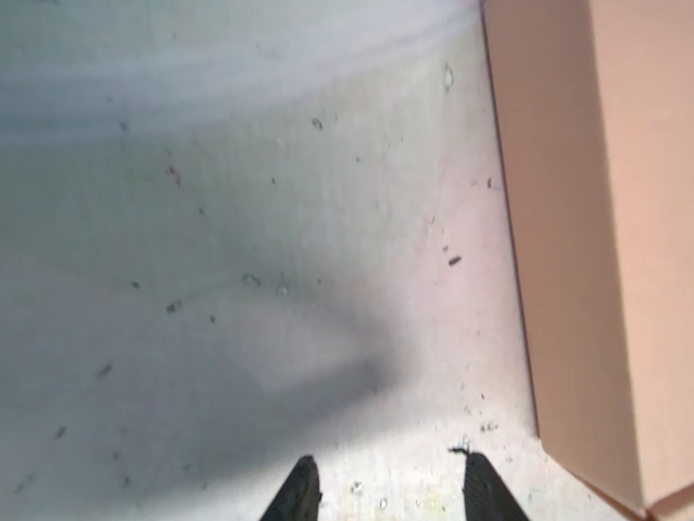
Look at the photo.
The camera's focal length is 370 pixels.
Measured along the approach axis, the fingertips are short of the box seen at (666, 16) by 4.9 cm.
To grasp the box, the jaws have to slide right.
The gripper, to aim squarely at the box, must move in the image up.
